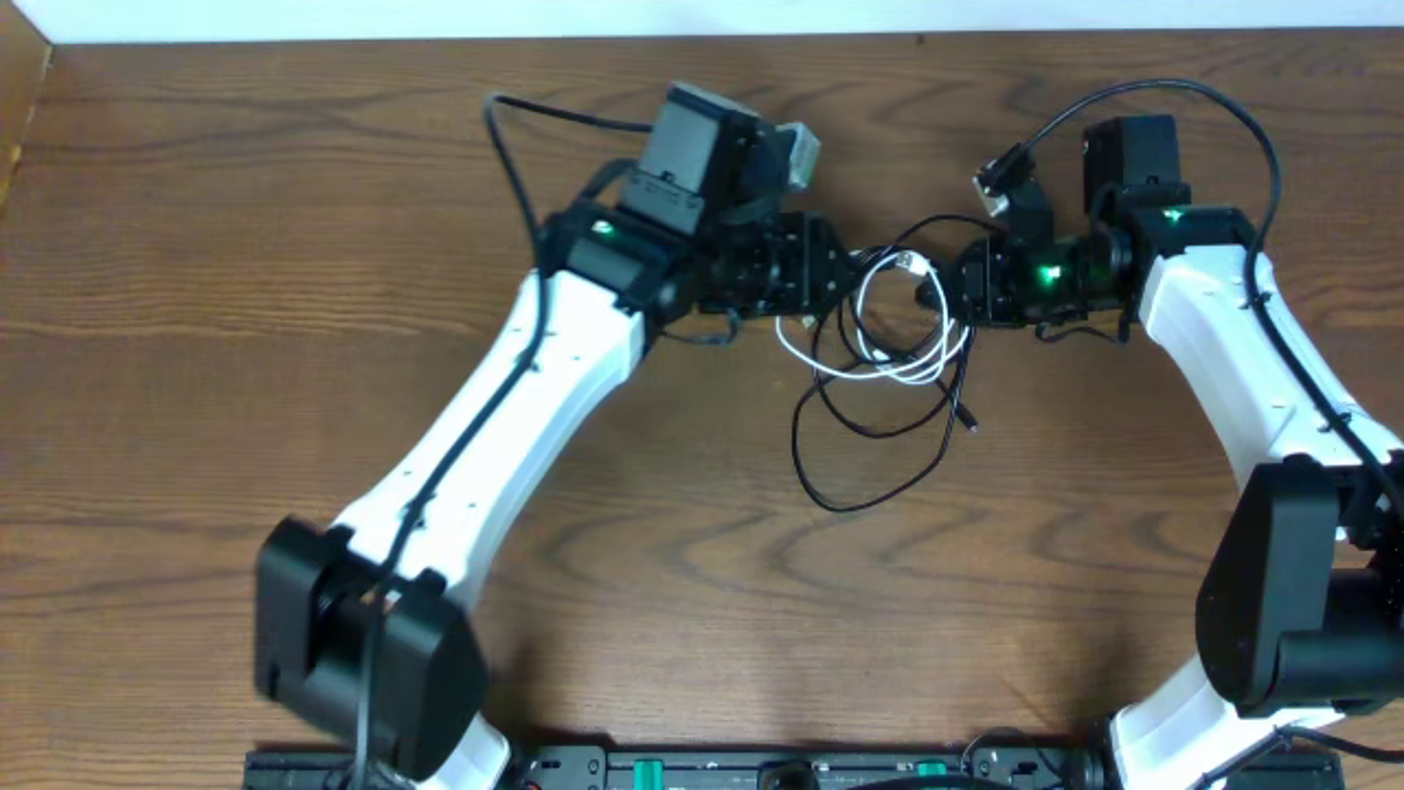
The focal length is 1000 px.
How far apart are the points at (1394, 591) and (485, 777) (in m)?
0.533
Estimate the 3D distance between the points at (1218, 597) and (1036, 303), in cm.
29.8
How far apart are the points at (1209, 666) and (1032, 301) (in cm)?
31.3
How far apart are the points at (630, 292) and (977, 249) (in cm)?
33.8
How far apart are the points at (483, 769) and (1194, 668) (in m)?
0.442
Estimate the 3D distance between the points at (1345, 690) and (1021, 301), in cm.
35.6
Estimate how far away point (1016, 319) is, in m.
0.756
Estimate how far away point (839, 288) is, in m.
0.708
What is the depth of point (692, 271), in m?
0.552
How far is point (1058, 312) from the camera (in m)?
0.739
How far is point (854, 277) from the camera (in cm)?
72.5
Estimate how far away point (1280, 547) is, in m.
0.442
